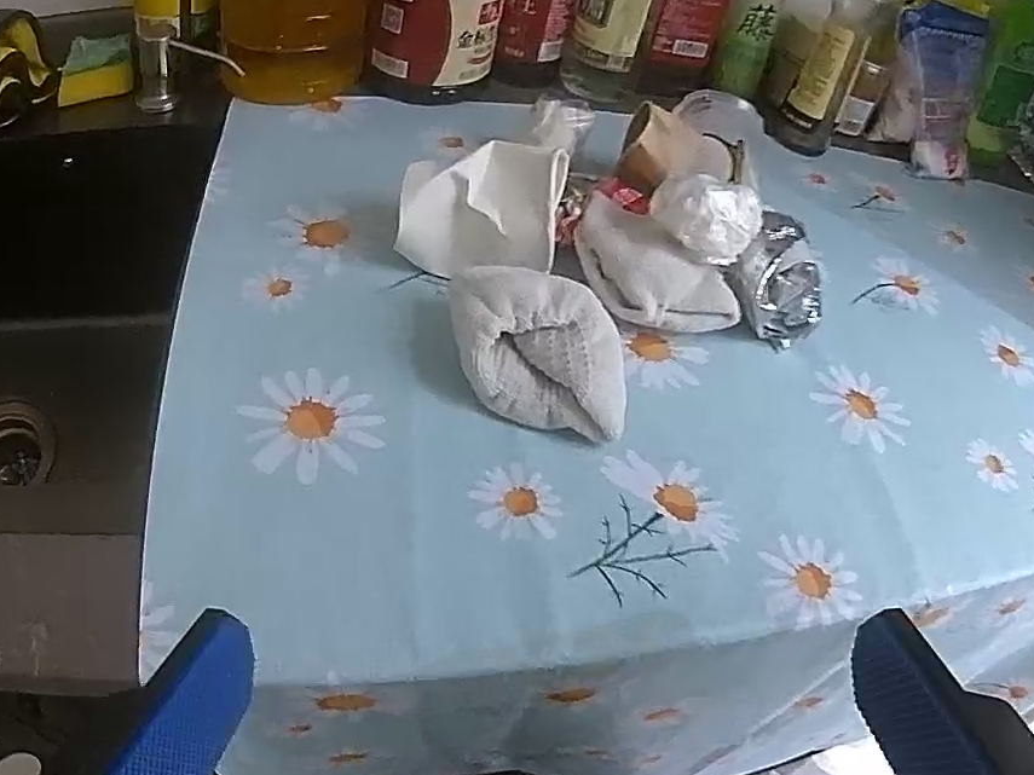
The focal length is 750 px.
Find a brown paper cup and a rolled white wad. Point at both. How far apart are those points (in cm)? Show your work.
Brown paper cup: at (658, 149), depth ~ 42.1 cm
Rolled white wad: at (542, 358), depth ~ 34.3 cm
Difference in the image plane ~ 14.7 cm
Depth difference = 42.1 - 34.3 = 7.8 cm
Straight-line distance = sqrt(difference in the image plane**2 + depth difference**2) = sqrt(14.7**2 + 7.8**2) = 16.6 cm
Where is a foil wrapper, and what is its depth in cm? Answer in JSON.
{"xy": [778, 293], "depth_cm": 39.5}
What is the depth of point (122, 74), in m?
0.449
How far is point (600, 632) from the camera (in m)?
0.297
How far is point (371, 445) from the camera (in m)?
0.328
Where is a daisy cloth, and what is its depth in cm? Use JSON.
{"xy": [798, 474], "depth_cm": 37.3}
